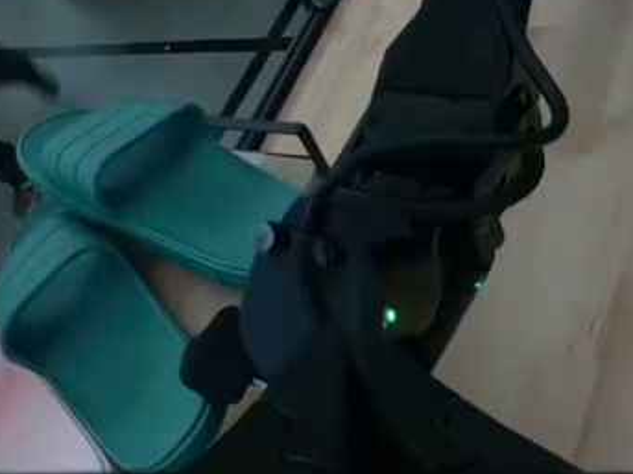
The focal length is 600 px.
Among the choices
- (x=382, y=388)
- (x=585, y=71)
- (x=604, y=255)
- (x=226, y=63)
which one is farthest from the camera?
(x=226, y=63)

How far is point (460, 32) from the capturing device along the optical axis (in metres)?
0.27

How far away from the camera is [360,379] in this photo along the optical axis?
0.08 metres

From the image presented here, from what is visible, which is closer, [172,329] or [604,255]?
[172,329]

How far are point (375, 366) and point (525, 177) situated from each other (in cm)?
20.4

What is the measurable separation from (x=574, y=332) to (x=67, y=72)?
2.88 metres

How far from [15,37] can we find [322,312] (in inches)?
144.97

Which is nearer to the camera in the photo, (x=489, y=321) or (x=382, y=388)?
(x=382, y=388)

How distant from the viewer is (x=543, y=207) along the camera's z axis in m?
0.50

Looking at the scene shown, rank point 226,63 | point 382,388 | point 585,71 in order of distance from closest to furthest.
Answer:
point 382,388 < point 585,71 < point 226,63

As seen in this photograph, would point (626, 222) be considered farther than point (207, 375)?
Yes

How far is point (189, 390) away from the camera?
0.33 m

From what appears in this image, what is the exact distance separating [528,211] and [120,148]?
0.33m

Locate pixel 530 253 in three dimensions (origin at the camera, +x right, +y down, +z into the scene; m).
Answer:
(0.169, 0.014, 0.483)

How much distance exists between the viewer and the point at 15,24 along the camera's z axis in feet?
11.06

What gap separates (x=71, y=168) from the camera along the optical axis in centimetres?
38.9

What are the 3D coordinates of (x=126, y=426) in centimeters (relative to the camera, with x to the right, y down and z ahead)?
(-10.9, 10.9, 33.2)

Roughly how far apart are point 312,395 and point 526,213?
46.4 centimetres

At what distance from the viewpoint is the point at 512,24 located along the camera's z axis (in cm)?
25.7

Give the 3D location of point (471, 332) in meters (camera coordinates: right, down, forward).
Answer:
(0.120, 0.075, 0.468)

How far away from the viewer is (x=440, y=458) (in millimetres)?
61

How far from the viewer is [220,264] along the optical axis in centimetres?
35.5

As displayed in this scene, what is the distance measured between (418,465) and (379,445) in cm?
1.5
